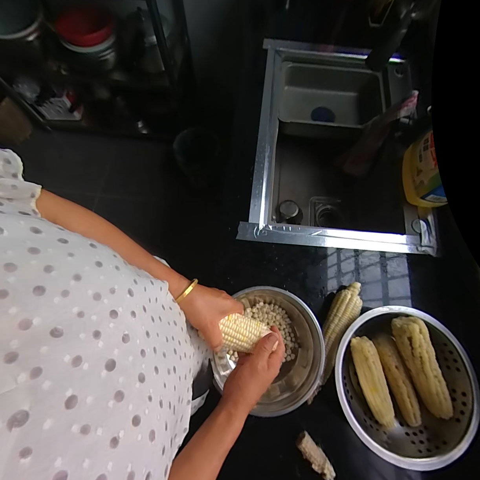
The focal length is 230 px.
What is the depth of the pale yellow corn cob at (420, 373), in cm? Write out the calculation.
Edges: (404, 316), (442, 419)
Actual size ≈ 21.4 cm
Size in pixels = √((442 − 404)² + (419 − 316)²) = 110 px
Distance = focal length × actual size / size in pixels = 230 × 21.4 / 110 = 44.7 cm
